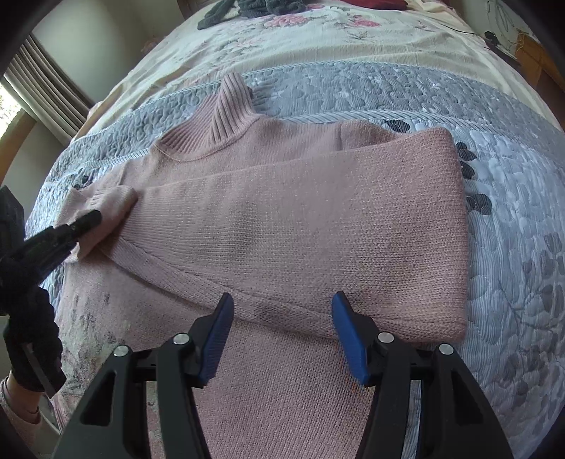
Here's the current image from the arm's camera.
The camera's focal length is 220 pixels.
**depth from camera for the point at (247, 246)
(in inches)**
6.4in.

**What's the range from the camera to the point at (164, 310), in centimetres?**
16.0cm.

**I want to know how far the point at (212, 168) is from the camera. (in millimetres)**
220mm.

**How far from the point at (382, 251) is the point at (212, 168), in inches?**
7.5in.

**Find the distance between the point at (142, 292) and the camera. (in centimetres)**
17.4cm.

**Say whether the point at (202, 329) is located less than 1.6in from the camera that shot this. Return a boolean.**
False

